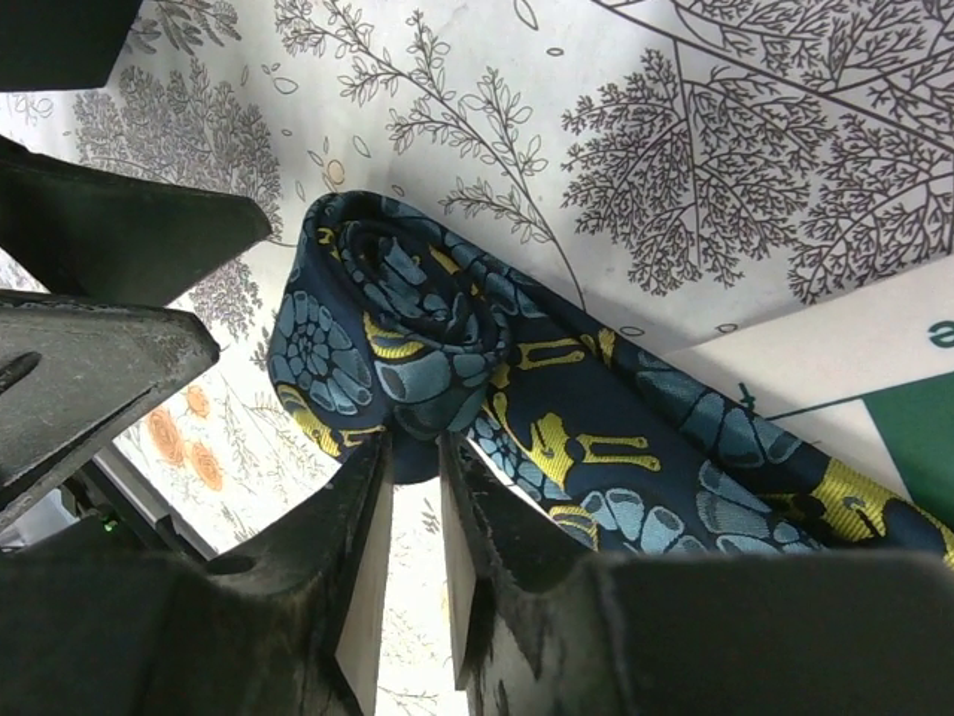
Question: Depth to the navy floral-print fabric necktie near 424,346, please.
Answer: ~14.1 cm

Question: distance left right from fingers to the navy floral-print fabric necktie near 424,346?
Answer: Right: 0.2 cm

